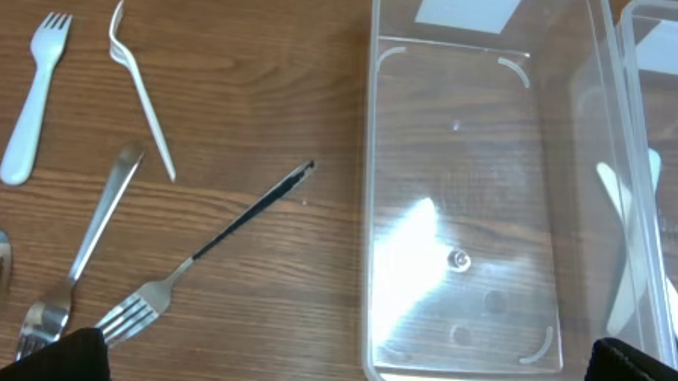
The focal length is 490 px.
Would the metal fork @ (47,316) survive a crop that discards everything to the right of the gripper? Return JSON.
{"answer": "yes"}
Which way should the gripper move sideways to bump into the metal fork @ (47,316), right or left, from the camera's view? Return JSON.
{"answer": "left"}
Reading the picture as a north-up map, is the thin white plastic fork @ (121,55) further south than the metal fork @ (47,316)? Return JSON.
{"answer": "no"}
